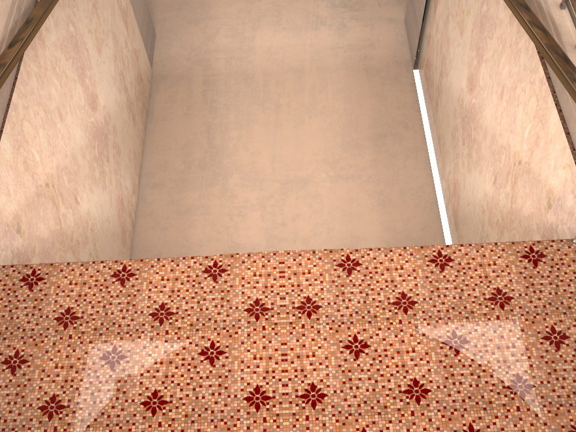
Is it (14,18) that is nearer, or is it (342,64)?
(14,18)

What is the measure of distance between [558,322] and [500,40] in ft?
9.87

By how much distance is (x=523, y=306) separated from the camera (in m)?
3.31

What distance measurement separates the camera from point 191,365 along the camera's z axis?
10.5 ft

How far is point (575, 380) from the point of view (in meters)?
3.04

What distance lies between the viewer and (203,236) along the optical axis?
23.8 ft

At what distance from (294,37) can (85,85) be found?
163 inches

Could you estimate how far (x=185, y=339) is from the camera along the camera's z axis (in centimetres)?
328

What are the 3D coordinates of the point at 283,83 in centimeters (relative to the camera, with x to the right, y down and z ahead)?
(-6, -194, 875)

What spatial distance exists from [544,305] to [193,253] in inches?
184

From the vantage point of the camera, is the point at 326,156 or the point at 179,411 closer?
the point at 179,411

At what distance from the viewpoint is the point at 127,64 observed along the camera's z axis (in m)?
7.67

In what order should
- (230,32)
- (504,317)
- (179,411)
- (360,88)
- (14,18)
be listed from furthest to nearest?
(230,32) → (360,88) → (14,18) → (504,317) → (179,411)

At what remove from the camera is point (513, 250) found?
3528 millimetres

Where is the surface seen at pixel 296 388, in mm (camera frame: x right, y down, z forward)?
(44, 947, 3087)

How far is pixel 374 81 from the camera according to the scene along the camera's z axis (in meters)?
8.69

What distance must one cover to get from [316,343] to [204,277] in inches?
32.0

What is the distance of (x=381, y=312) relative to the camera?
131 inches

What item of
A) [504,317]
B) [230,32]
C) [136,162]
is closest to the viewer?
[504,317]

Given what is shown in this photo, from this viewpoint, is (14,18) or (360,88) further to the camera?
(360,88)

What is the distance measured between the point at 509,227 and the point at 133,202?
459 cm

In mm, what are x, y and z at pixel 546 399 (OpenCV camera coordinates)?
(1397, 984, 2989)

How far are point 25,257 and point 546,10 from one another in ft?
14.3
